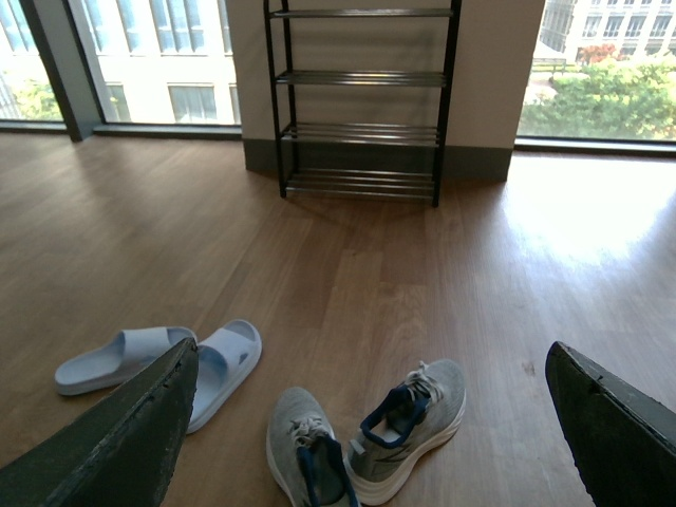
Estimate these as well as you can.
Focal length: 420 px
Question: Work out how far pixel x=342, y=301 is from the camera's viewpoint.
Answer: Around 88.5 centimetres

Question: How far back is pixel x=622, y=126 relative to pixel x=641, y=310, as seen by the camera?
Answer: Around 66.2 centimetres

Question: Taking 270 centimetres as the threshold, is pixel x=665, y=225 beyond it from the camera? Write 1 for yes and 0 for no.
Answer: 0

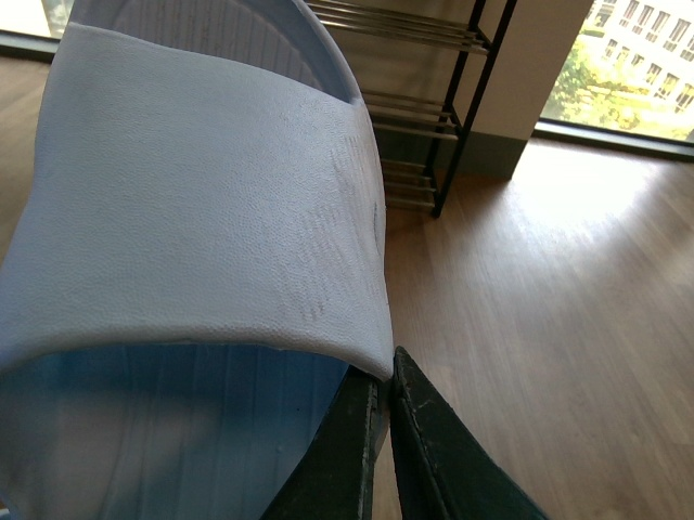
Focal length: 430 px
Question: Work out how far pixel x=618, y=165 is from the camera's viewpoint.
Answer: Around 134.1 centimetres

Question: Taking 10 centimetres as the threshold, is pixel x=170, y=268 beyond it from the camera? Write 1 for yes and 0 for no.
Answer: 0

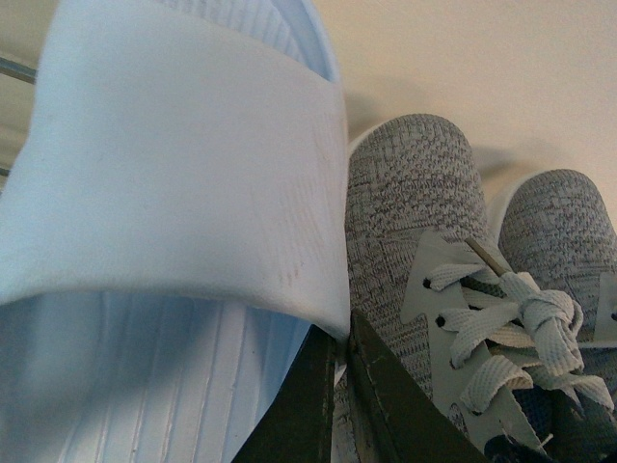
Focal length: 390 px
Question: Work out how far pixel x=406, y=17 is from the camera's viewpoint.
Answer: Around 17.2 centimetres

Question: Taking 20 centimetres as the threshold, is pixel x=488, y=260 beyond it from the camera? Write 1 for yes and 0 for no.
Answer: 0

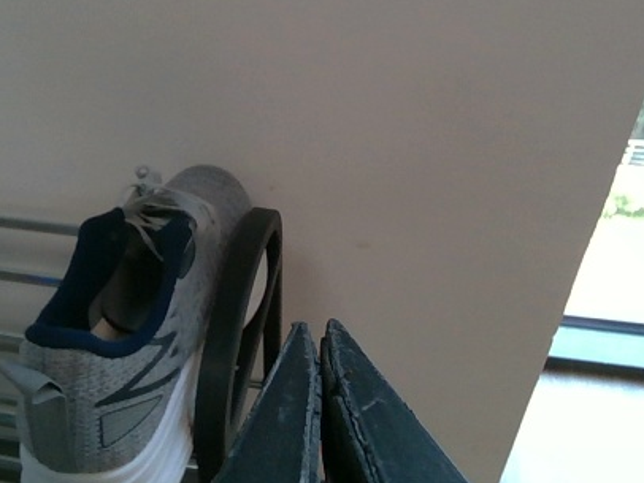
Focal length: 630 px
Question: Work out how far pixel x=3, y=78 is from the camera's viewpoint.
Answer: Around 45.3 centimetres

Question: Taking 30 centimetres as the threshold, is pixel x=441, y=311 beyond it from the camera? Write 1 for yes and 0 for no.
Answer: 1

